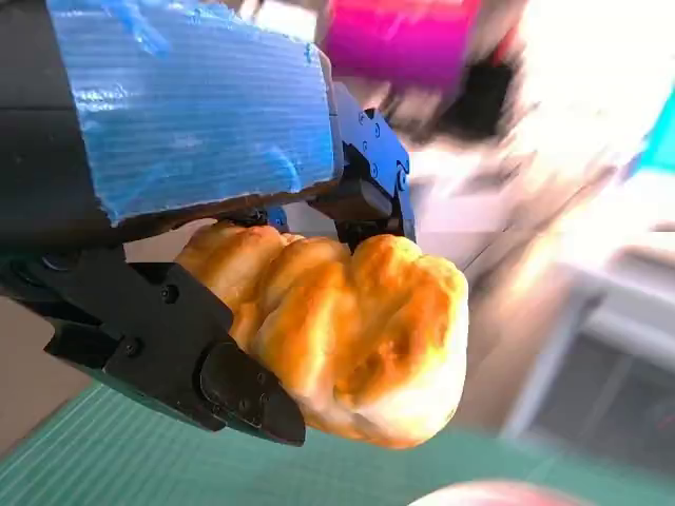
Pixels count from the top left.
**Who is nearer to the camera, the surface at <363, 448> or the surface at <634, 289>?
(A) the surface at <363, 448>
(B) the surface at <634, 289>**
(A) the surface at <363, 448>

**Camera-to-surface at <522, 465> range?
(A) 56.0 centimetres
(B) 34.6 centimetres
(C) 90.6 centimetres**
(B) 34.6 centimetres

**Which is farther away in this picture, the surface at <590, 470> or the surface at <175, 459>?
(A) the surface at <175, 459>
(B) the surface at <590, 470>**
(B) the surface at <590, 470>

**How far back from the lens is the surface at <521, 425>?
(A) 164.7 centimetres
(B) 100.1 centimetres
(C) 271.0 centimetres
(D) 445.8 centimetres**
(B) 100.1 centimetres

